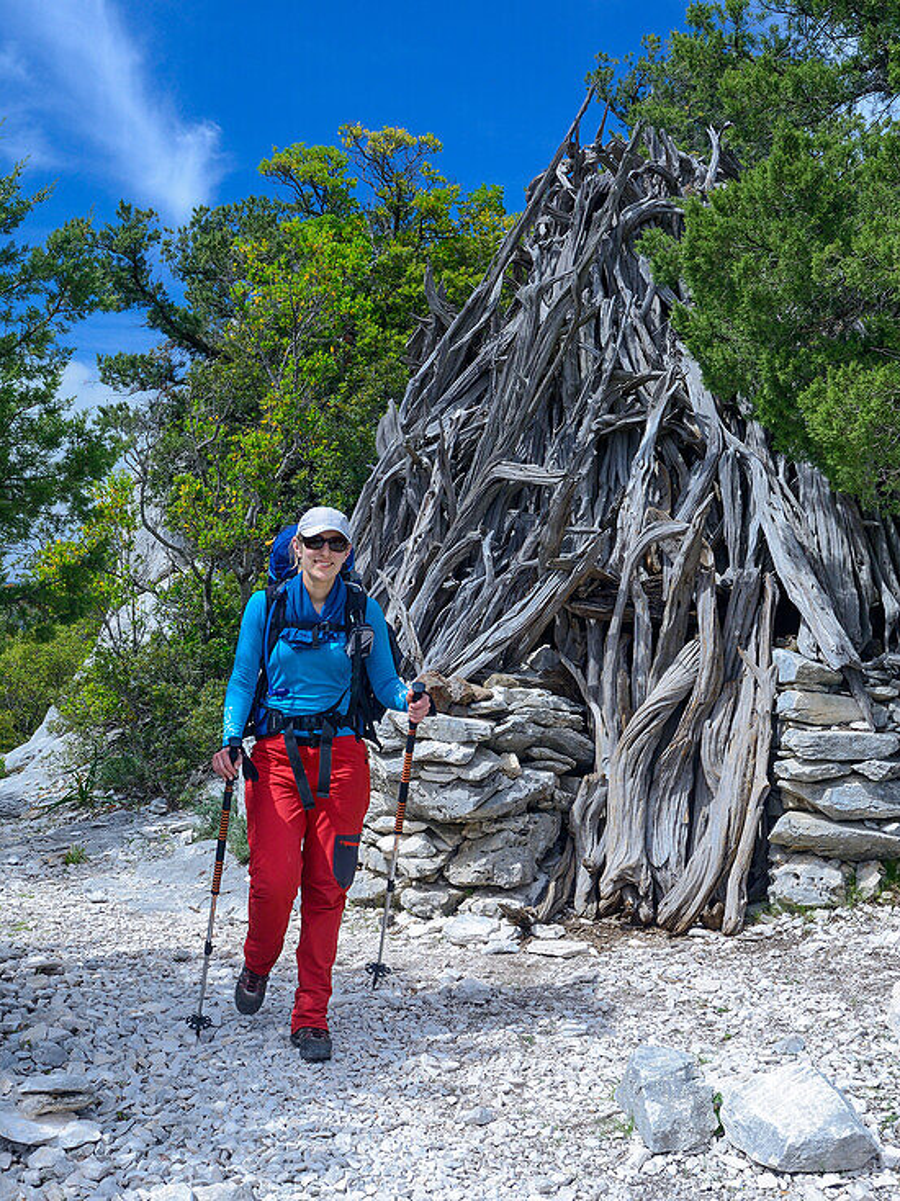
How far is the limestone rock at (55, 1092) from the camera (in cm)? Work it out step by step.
Edges: (18, 1097), (93, 1089)
Real size ≈ 24.2 cm
Size in the image = sqrt((93 - 18)^2 + (1097 - 1089)^2) = 75 px
Focal length ≈ 1050 px
Depth = focal length * real size / size in the image = 1050 * 24.2 / 75 = 338.8 cm
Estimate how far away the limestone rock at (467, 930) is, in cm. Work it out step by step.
Edges: (442, 930), (498, 929)
Real size ≈ 28.8 cm
Size in the image = sqrt((498 - 442)^2 + (930 - 929)^2) = 56 px
Depth = focal length * real size / size in the image = 1050 * 28.8 / 56 = 540.0 cm
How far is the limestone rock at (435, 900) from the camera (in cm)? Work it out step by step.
Edges: (397, 900), (464, 897)
Real size ≈ 36.3 cm
Size in the image = sqrt((464 - 397)^2 + (900 - 897)^2) = 67 px
Depth = focal length * real size / size in the image = 1050 * 36.3 / 67 = 568.9 cm
